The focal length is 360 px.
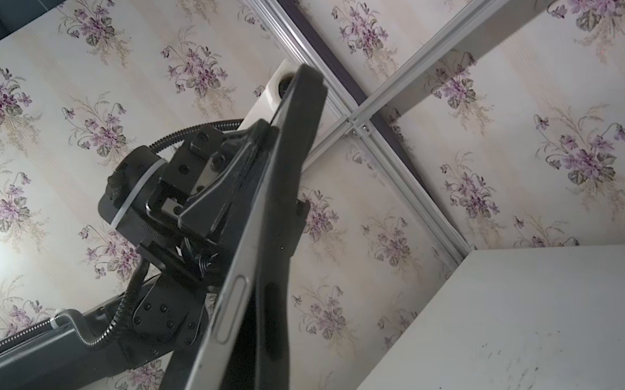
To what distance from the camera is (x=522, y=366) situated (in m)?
0.51

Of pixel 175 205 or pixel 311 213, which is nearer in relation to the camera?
pixel 175 205

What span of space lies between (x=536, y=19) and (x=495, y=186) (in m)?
0.29

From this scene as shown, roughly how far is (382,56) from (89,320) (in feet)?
2.29

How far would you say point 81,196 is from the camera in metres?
0.66

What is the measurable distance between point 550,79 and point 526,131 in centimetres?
9.1

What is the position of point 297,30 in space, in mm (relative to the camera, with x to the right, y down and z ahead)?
(-38, -342, 834)

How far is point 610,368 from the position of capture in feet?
1.44

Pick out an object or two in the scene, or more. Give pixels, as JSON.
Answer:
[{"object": "black phone case", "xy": [272, 307]}]

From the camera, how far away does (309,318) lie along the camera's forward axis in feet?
2.52

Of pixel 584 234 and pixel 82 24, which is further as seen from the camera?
pixel 82 24

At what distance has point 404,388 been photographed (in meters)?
0.62

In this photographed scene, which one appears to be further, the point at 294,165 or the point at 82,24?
the point at 82,24

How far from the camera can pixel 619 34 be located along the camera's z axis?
0.49 meters

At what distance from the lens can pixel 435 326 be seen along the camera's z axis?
0.71 metres

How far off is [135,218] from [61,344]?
4.65 inches

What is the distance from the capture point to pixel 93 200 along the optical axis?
26.05 inches

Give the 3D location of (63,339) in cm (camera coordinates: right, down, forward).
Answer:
(-21.1, 11.5, 27.8)
